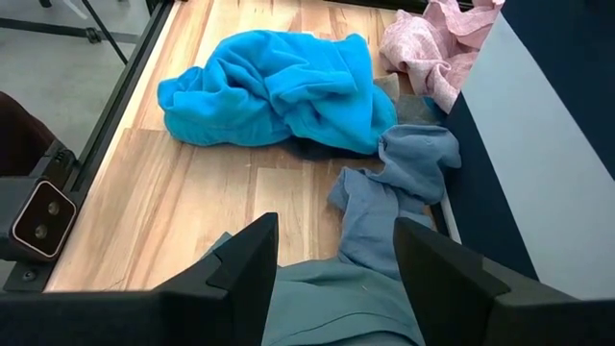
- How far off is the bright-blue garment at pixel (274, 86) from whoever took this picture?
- ~26.3cm
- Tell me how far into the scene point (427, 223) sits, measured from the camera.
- ~25.3cm
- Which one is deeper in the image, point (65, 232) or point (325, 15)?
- point (325, 15)
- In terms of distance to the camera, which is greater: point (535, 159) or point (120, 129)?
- point (120, 129)
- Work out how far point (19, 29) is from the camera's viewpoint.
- ~137.6cm
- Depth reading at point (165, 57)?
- ~37.2cm
